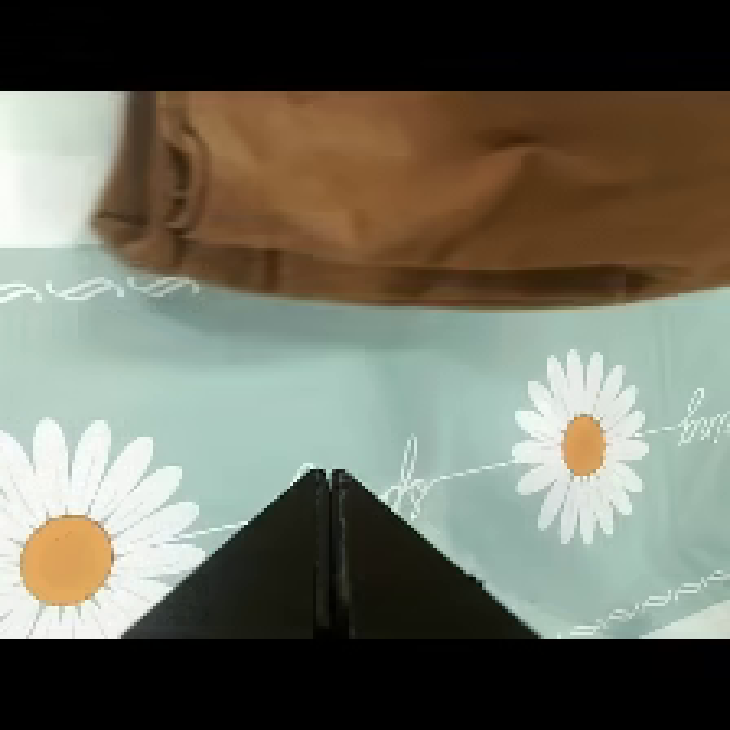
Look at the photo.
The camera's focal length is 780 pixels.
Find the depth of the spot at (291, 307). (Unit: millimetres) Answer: about 385 millimetres
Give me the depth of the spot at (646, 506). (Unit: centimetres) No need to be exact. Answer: about 51 centimetres
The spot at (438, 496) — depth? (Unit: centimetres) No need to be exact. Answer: about 43 centimetres
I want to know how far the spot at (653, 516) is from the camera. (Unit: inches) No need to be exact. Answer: about 20 inches
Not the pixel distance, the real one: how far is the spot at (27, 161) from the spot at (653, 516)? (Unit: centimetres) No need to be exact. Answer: about 43 centimetres
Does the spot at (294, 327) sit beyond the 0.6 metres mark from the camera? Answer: no
